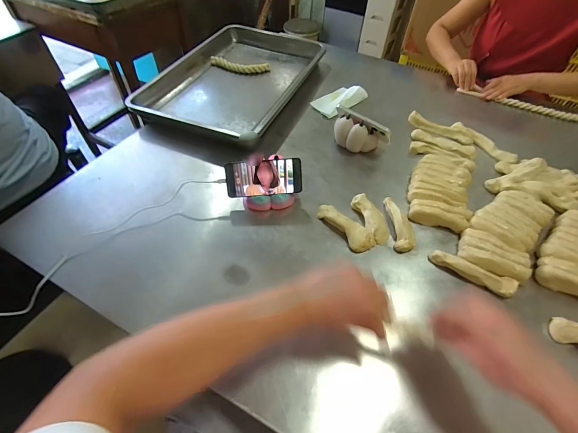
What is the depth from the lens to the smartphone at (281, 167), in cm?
65.5
